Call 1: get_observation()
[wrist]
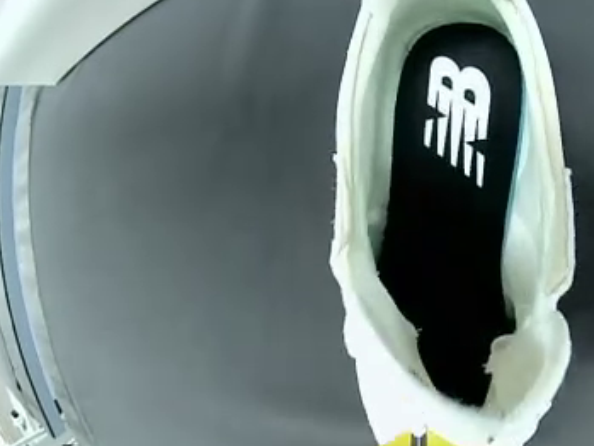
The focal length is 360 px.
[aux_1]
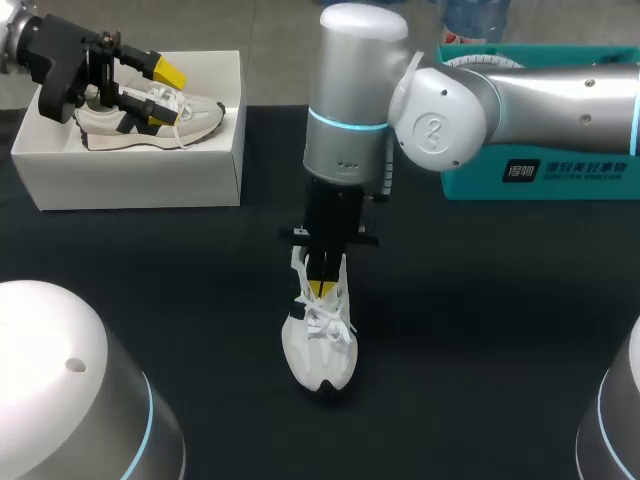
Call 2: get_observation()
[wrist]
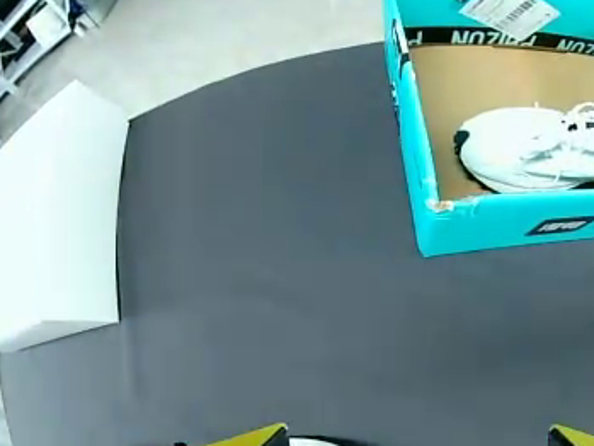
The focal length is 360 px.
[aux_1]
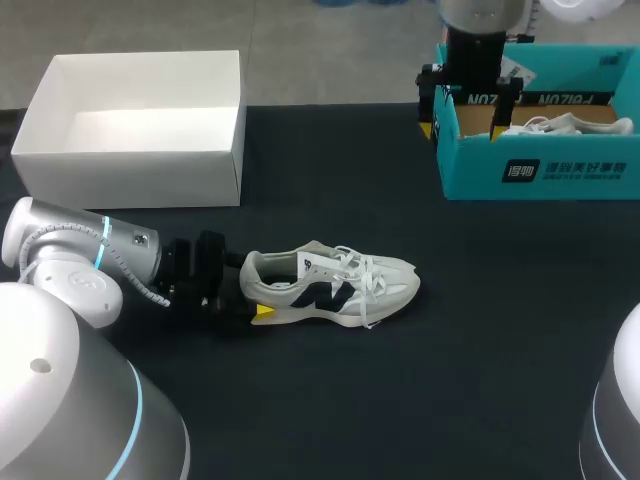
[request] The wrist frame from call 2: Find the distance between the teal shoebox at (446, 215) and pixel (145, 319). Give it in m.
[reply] 0.378 m
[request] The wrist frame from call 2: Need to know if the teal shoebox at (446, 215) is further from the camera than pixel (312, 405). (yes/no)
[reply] No
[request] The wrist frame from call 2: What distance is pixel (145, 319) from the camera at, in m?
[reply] 0.421 m
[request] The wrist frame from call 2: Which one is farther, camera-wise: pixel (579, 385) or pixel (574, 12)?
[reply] Pixel (574, 12)
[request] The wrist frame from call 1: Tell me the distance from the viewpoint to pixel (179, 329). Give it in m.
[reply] 0.304 m
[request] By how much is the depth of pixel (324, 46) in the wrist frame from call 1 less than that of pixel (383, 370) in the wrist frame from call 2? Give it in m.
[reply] 0.106 m
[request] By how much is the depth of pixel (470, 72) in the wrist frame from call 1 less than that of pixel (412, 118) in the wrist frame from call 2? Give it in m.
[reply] 0.095 m
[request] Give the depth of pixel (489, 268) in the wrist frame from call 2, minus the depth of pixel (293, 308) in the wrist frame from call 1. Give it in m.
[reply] 0.079 m
